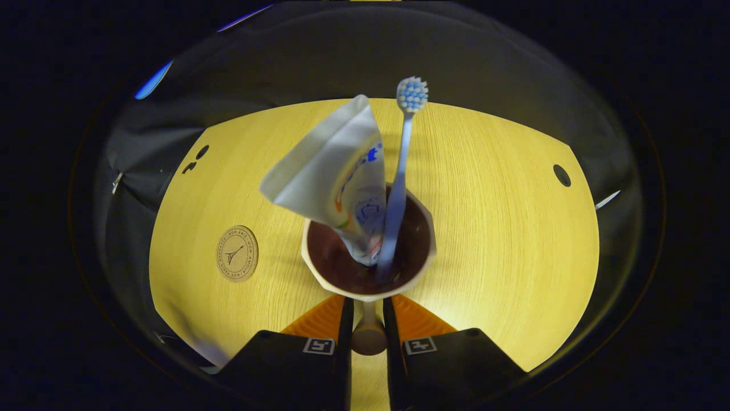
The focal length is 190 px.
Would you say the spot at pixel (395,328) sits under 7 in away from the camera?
Yep.
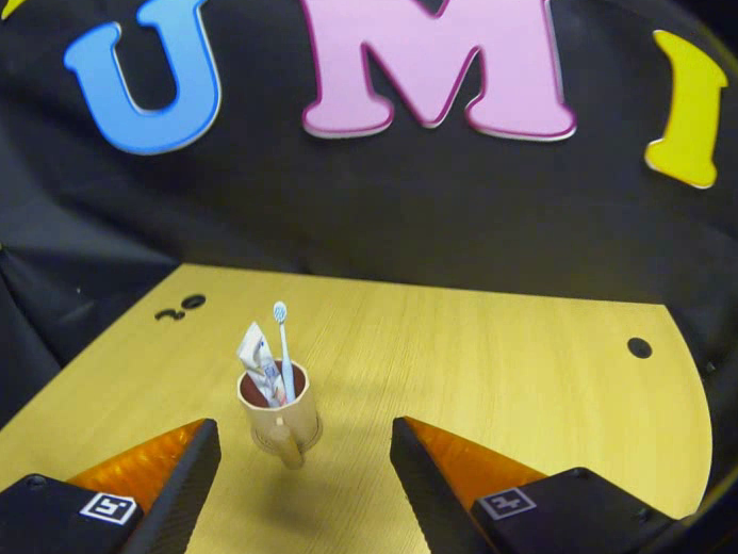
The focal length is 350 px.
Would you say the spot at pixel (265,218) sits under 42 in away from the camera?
Yep.
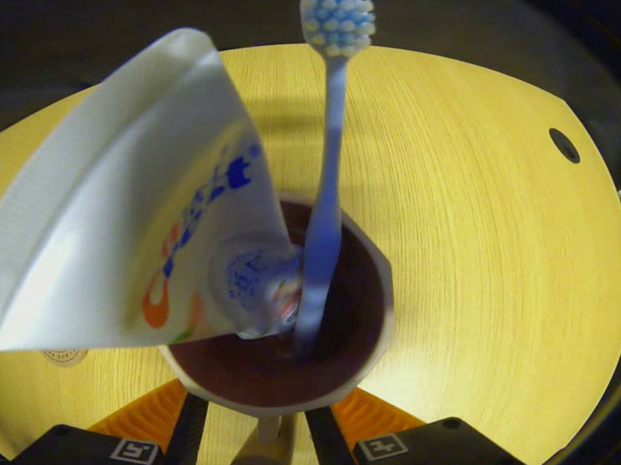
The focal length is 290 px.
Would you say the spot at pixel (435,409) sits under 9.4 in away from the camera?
Yep.
